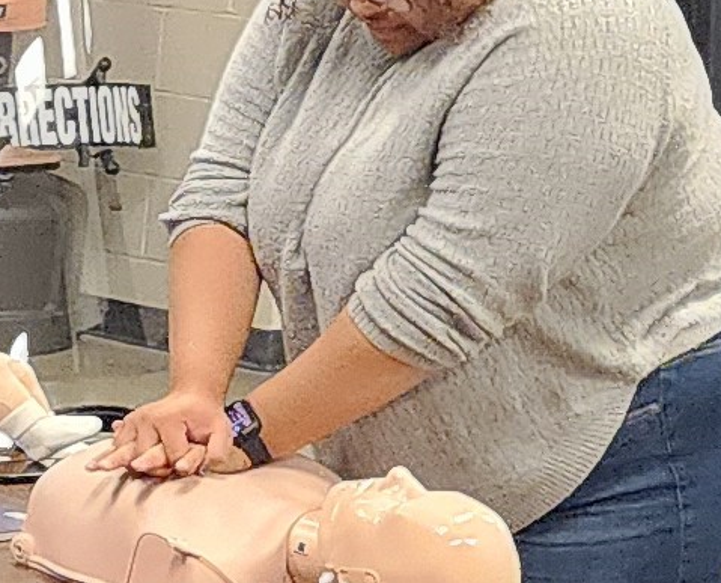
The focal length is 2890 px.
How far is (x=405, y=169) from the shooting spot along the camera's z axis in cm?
255

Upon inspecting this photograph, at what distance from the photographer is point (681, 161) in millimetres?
2590

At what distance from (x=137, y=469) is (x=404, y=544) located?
320 millimetres

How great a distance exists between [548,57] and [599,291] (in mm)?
226

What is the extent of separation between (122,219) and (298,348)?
4.81m

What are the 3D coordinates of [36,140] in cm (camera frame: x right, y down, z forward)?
(-79, -37, 705)

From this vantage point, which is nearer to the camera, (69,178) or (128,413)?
(128,413)

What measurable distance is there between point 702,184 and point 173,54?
4.90 meters

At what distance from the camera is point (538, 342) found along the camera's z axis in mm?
2590

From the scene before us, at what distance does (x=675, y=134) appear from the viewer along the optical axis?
2572 millimetres

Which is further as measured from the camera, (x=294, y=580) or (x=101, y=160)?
(x=101, y=160)

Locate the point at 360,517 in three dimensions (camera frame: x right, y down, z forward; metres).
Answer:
(0.00, 0.19, 2.41)

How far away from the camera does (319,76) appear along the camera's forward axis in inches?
107

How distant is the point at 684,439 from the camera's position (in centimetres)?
267

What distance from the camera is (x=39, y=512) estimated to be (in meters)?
2.60

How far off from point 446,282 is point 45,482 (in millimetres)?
425

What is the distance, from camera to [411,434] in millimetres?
2628

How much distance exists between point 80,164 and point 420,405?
4880mm

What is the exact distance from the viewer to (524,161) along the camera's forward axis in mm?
2484

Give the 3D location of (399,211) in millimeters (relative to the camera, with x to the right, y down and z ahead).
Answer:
(35, -71, 2564)

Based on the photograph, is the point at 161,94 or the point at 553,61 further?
the point at 161,94
